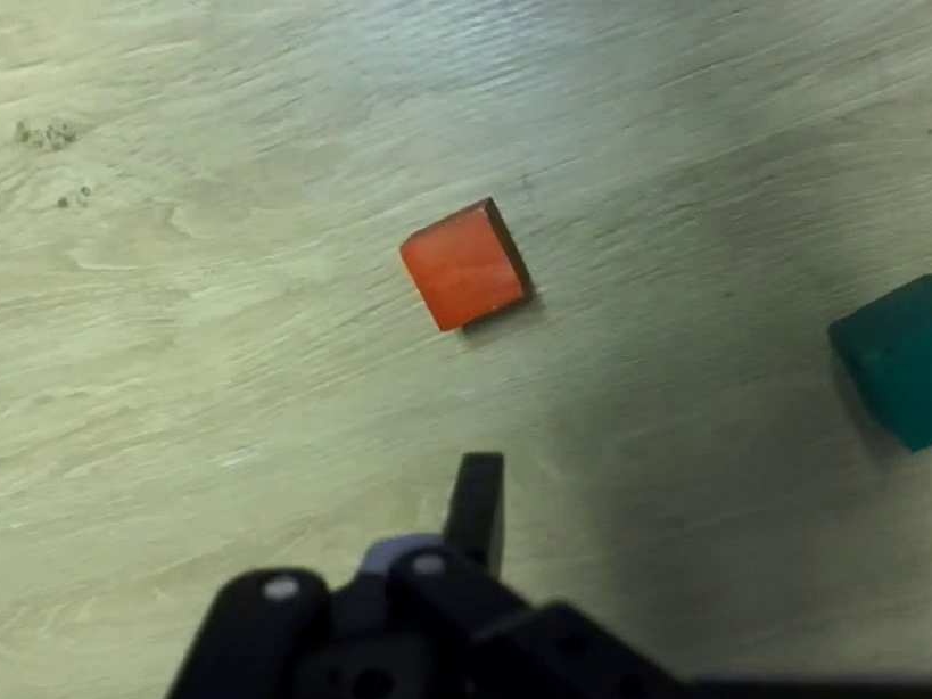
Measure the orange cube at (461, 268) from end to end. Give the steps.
Physical size ≈ 4.2 cm
Endpoints: (419, 289), (513, 244)
Size in pixels = √((513 - 419)² + (289 - 244)²) = 104 px
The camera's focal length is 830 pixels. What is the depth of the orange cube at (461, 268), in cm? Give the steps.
Depth = focal length · physical size / size in pixels = 830 · 4.2 / 104 = 33.5 cm
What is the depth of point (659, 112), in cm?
34.3
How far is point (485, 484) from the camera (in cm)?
14.3
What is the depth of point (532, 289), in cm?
36.7
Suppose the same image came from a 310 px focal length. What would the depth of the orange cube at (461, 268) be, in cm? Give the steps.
Depth = focal length · physical size / size in pixels = 310 · 4.2 / 104 = 12.5 cm
